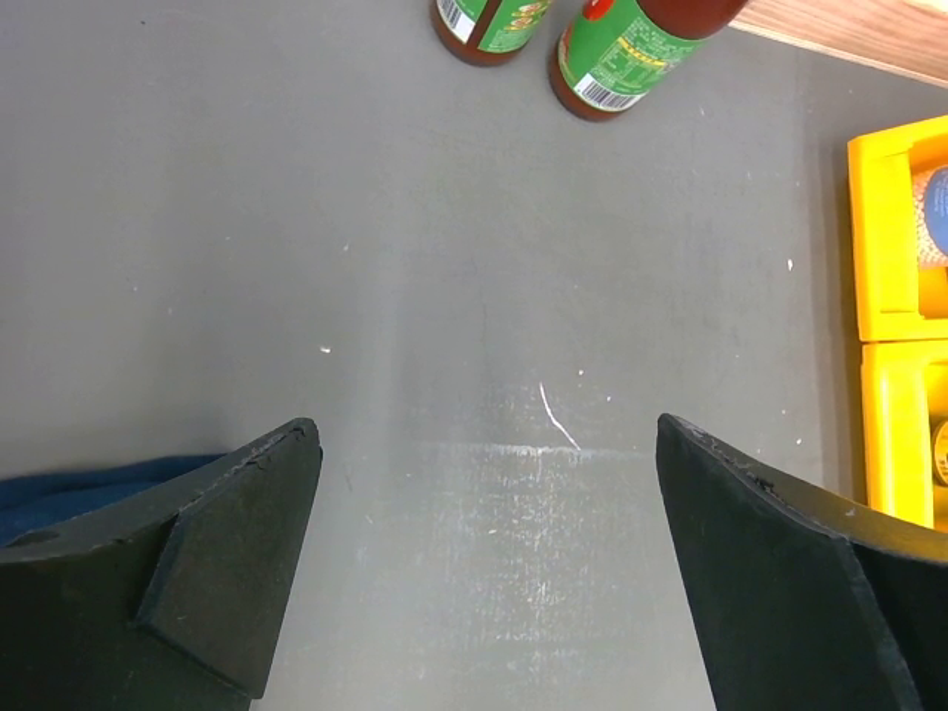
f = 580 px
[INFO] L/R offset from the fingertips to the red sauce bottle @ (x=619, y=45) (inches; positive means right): 2.3
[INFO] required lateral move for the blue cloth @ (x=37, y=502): left
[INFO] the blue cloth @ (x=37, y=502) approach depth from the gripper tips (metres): 0.013
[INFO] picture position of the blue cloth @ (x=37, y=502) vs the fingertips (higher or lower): lower
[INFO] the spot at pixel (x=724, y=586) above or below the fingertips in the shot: below
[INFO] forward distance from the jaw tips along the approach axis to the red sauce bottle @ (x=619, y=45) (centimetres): 18.7
